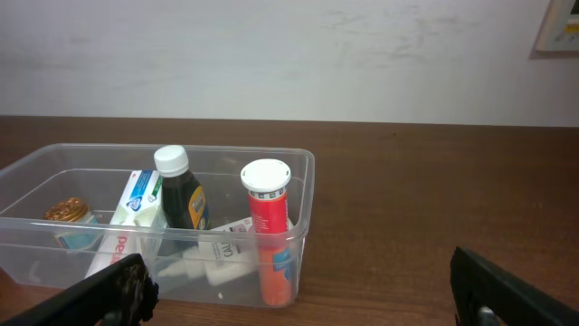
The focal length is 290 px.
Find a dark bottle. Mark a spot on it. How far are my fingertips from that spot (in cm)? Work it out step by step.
Where the fingertips would meet: at (286, 269), depth ≈ 9.5 cm
Dark bottle: at (185, 208), depth ≈ 30.4 cm
Forward = object depth - fingertip depth = 30.4 - 9.5 = 20.9 cm
Right of the fingertips ≈ -10.5 cm
Down from the fingertips ≈ 1.4 cm
Distance = sqrt(forward^2 + right^2 + down^2) = sqrt(20.9^2 + (-10.5)^2 + 1.4^2) = 23.4 cm
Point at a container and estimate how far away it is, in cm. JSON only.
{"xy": [69, 170], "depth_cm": 36.6}
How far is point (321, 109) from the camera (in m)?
0.626
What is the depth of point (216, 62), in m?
0.607
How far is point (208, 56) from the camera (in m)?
0.604
